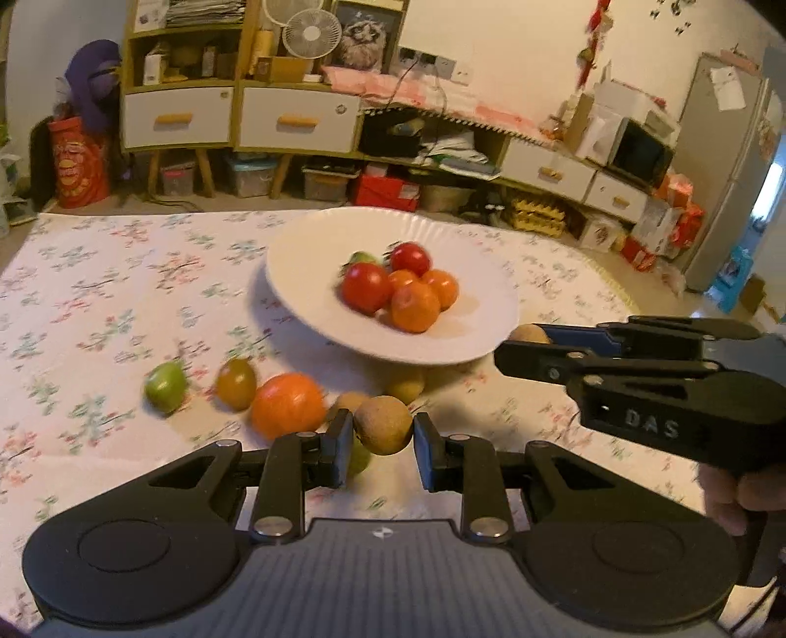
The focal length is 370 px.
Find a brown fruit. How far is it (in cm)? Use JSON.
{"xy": [383, 425], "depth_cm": 14.4}
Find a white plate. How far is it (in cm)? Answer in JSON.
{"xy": [305, 314], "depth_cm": 23.5}
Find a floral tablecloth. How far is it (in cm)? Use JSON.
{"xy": [74, 305], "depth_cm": 23.2}
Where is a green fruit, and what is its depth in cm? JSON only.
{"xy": [166, 385], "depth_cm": 19.1}
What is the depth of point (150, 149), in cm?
87.1
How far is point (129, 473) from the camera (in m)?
0.16
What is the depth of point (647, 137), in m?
1.10
